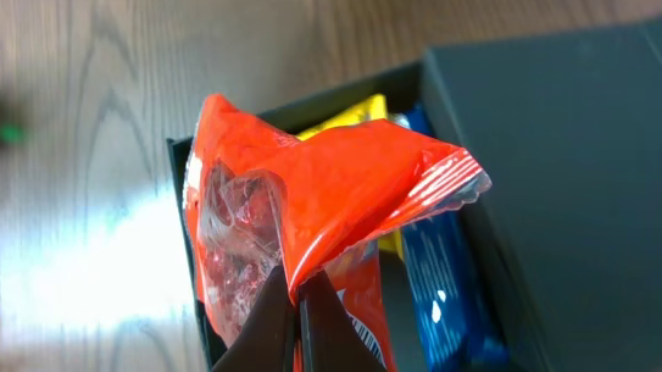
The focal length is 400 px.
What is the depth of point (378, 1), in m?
0.349
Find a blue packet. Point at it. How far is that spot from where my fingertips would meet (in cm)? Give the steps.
Where the fingertips would meet: pixel (290, 295), depth ≈ 9.5 cm
Blue packet: pixel (456, 327), depth ≈ 24.3 cm
Forward = object depth - fingertip depth = 24.3 - 9.5 = 14.8 cm
Right of the fingertips ≈ 10.2 cm
Down from the fingertips ≈ 7.4 cm
Total distance = √(forward² + right² + down²) = √(14.8² + 10.2² + 7.4²) = 19.4 cm
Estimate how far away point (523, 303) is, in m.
0.203
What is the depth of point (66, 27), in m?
0.434
